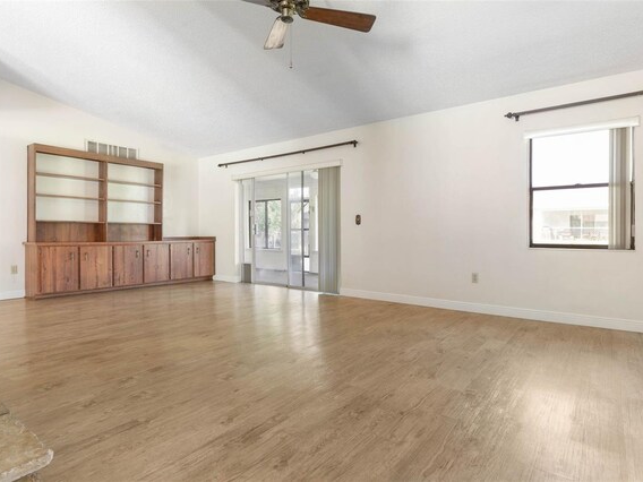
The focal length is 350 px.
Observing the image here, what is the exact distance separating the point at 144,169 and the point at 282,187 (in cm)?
282

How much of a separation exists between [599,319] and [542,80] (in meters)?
2.68

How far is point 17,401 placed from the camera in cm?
217

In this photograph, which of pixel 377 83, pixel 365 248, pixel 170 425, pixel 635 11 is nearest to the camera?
pixel 170 425

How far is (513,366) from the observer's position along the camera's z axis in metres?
2.62

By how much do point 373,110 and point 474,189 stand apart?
180 cm

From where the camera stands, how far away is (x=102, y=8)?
3914mm

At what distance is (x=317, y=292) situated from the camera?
20.1 feet

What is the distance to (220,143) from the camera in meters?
7.15

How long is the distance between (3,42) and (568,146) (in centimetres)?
711

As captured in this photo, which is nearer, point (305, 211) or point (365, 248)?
point (365, 248)

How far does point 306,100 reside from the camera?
499 cm

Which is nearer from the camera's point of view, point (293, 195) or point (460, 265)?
point (460, 265)

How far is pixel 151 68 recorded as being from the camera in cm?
483

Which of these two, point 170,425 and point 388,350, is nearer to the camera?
point 170,425

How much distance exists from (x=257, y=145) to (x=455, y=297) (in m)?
4.66

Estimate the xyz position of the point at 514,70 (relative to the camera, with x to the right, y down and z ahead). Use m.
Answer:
(2.08, -1.84, 3.71)

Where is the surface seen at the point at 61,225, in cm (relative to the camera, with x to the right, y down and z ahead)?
(-445, -26, 625)

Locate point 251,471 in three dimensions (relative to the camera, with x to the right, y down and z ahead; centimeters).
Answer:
(-29, 96, 148)

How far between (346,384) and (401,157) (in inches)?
144

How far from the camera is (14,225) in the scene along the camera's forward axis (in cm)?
574

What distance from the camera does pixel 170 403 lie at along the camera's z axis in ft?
6.96

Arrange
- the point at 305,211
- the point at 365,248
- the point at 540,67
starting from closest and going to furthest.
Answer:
the point at 540,67
the point at 365,248
the point at 305,211
